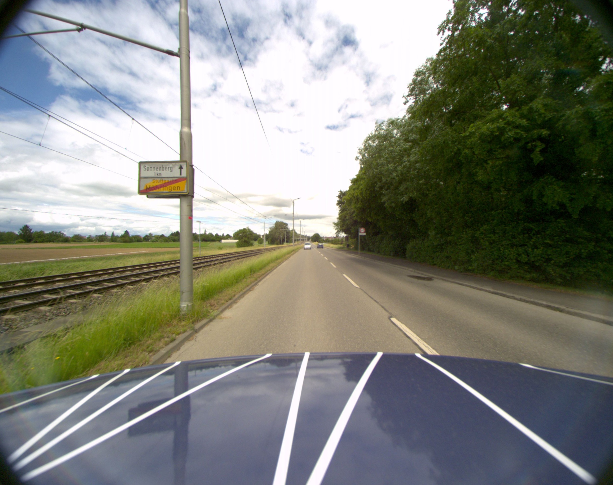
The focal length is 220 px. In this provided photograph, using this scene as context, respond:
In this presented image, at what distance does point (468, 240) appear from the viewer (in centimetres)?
1084

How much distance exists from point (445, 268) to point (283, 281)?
912 cm

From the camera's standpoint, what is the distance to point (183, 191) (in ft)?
13.4

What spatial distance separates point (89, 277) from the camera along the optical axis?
36.6ft

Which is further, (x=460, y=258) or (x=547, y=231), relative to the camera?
(x=460, y=258)

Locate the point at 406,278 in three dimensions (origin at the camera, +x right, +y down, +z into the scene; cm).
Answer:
(459, 154, 995)

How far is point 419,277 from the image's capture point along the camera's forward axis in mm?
10193

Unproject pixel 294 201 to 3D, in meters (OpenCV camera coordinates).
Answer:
(-2.24, -7.35, 36.87)

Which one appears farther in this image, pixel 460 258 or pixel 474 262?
pixel 460 258

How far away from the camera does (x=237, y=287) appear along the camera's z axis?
7846 mm

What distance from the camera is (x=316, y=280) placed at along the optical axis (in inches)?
375

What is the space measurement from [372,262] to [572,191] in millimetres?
11614

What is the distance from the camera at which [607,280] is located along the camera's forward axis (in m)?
7.27

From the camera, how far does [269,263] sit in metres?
14.5

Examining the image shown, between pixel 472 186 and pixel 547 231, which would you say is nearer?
pixel 547 231

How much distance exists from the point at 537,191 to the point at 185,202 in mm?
9479

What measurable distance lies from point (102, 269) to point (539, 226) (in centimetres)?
2371

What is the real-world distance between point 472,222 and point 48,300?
16.5 m

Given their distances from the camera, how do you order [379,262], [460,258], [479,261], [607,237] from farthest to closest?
[379,262] → [460,258] → [479,261] → [607,237]

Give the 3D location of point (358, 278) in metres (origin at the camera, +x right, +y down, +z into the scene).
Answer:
(2.34, 1.52, 9.86)

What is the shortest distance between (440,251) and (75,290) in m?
17.2

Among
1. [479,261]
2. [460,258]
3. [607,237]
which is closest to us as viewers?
[607,237]

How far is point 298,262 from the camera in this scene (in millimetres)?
18006
